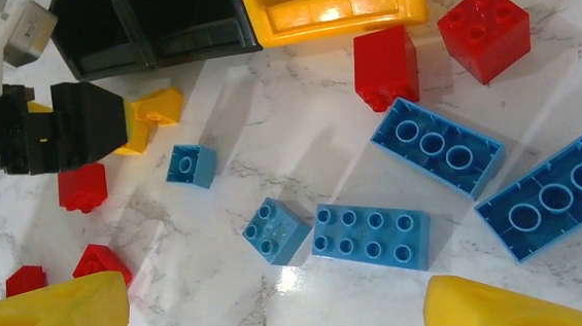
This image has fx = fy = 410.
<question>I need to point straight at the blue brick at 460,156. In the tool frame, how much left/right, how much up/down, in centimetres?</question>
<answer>The alignment correction needed for the blue brick at 460,156 in the gripper's own frame is 9.9 centimetres to the right and 2.7 centimetres down.</answer>
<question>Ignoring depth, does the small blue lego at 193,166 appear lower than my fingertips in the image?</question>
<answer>No.</answer>
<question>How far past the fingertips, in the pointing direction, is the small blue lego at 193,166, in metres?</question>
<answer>0.209 metres more.</answer>
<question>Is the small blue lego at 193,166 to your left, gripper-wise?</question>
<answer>Yes</answer>
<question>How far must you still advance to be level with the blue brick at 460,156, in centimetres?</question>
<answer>12.5 centimetres more.</answer>
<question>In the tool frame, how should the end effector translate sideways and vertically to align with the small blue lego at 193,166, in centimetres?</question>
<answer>Go 6.6 centimetres to the left and 8.0 centimetres down.</answer>
